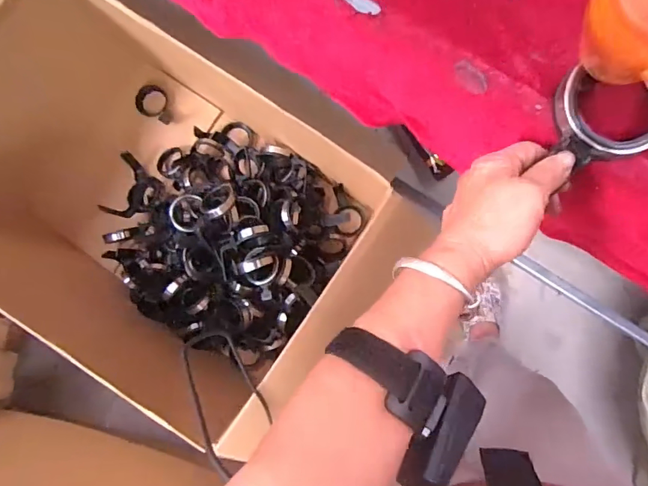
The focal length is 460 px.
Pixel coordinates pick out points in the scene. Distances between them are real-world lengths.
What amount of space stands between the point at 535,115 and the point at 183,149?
883mm

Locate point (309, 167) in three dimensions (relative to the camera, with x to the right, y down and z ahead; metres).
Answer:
(-0.031, -0.163, 0.994)

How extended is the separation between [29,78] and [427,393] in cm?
93.0

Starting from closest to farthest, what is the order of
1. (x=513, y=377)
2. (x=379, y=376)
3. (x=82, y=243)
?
(x=379, y=376) → (x=513, y=377) → (x=82, y=243)

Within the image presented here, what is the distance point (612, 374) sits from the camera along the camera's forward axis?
103.0cm

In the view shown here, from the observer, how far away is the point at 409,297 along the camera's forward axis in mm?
264

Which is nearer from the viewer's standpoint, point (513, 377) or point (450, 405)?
point (450, 405)

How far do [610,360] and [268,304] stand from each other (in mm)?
772

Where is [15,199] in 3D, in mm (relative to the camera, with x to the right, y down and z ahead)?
(-590, -84, 891)

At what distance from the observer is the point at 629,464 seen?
1.013m

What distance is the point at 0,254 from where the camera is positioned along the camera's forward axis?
0.875 meters

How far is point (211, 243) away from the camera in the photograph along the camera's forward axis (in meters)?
0.883

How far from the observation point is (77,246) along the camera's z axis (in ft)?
3.260

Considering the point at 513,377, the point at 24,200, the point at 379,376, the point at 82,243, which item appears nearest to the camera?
the point at 379,376

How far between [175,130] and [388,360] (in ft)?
3.054

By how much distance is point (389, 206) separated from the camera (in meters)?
0.645

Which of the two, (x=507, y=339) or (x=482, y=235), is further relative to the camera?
(x=507, y=339)

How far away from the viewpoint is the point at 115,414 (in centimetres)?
107.2

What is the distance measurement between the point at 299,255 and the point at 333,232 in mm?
105

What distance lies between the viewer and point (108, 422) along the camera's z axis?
1060 millimetres

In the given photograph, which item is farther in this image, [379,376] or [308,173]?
[308,173]

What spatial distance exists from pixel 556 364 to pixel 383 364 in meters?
0.962

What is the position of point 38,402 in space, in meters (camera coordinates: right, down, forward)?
(-0.599, 0.335, 0.984)
